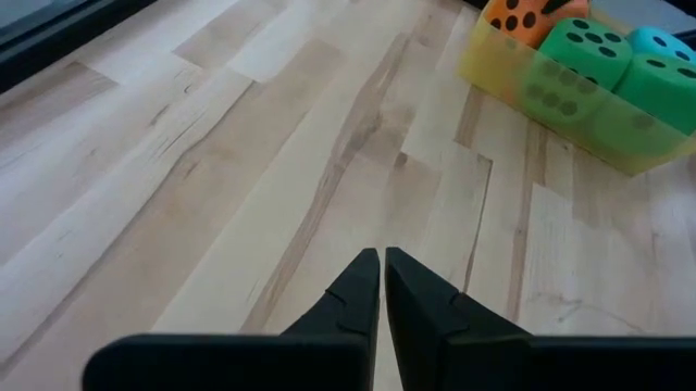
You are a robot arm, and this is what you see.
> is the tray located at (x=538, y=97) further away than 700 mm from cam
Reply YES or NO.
NO.
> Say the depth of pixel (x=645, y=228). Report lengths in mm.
350
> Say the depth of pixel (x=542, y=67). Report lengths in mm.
347
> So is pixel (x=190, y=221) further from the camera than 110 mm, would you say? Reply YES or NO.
YES.
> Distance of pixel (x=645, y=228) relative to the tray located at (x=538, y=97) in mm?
170
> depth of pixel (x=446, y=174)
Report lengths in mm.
318
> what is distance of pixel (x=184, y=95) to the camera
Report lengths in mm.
288
